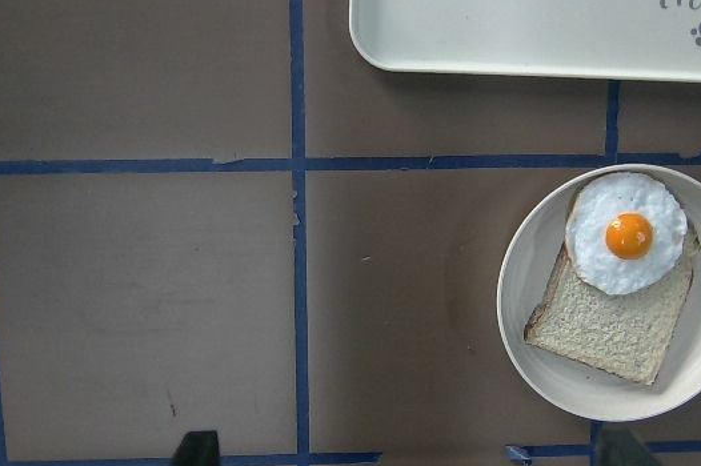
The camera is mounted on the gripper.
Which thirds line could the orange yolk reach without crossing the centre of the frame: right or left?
right
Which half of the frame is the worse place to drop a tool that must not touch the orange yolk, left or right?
right
